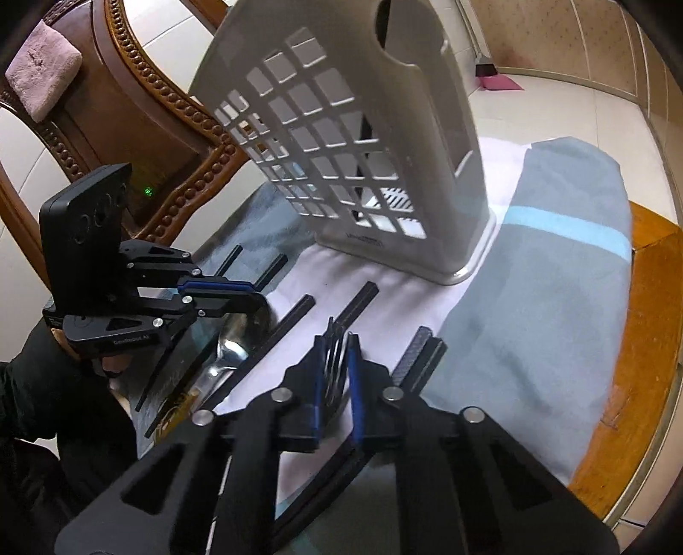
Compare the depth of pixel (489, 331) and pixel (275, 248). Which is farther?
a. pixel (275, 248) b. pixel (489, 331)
a.
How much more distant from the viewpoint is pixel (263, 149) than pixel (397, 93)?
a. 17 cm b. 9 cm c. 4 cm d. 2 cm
b.
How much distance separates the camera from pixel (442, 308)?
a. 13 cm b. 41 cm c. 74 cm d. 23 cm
a.
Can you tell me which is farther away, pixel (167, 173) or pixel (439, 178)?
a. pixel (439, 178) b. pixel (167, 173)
b.
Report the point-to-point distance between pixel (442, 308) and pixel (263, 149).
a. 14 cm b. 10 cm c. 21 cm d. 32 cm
a.
